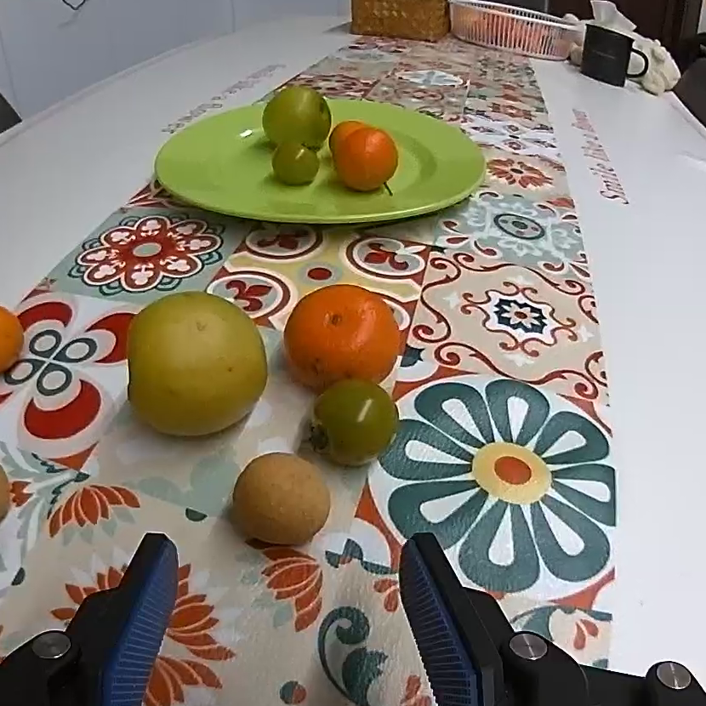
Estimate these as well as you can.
(1) Where would you grab the white basket at (538, 35), its right or left side, to pull it in toward the middle of the image? Format: JSON
Solution: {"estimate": "left"}
(2) If the right half of the photo were blacked out, could you still see the part of the plate at (217, 165)? Format: JSON
Solution: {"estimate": "yes"}
